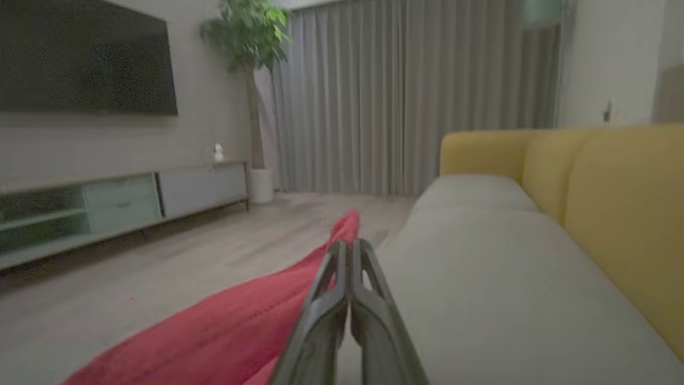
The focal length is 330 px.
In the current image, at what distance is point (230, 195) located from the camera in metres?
2.888

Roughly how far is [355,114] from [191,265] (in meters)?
2.524

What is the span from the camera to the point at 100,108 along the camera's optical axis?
2.144 meters

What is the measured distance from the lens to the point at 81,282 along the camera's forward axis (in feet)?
5.285

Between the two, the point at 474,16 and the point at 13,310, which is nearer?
the point at 13,310

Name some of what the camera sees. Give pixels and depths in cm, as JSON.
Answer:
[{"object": "curtains", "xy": [412, 92], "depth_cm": 347.8}, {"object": "television", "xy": [68, 52], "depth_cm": 197.1}]

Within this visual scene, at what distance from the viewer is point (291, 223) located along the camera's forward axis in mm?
2650

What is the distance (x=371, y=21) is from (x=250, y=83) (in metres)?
1.409

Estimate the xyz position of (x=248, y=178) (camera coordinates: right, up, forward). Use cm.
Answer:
(-89.8, 13.0, 317.2)

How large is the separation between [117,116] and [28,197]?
0.824 m

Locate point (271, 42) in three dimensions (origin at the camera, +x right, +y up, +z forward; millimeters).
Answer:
(-676, 1438, 3308)

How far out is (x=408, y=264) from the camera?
756 millimetres

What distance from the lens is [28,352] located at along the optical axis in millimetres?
1047

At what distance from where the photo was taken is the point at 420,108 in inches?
136.45

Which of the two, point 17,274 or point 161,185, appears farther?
point 161,185

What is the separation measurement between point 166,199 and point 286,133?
2.040 meters

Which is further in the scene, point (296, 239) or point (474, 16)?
point (474, 16)

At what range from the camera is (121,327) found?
1186 millimetres
